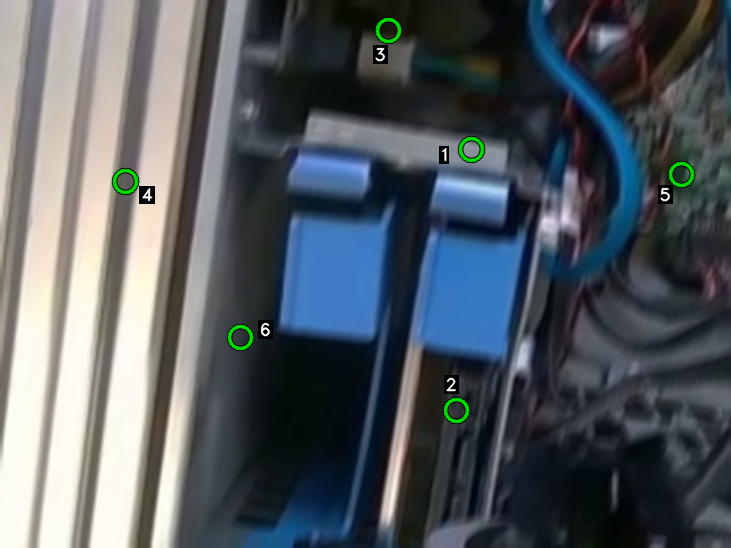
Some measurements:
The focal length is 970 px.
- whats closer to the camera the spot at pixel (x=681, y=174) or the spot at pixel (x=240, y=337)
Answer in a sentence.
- The spot at pixel (x=240, y=337) is nearer the lens.
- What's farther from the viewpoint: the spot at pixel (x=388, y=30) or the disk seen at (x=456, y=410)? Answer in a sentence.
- It would be the spot at pixel (x=388, y=30).
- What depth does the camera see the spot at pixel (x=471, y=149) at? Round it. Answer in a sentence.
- I'd estimate 21 cm.
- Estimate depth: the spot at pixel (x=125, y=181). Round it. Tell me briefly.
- Looks like 37 cm.
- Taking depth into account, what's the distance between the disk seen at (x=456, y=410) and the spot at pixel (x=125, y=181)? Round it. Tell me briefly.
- Roughly 20 cm in a straight line.
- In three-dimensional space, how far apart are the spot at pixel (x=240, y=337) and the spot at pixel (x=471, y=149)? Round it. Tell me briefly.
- About 9 cm, straight-line.
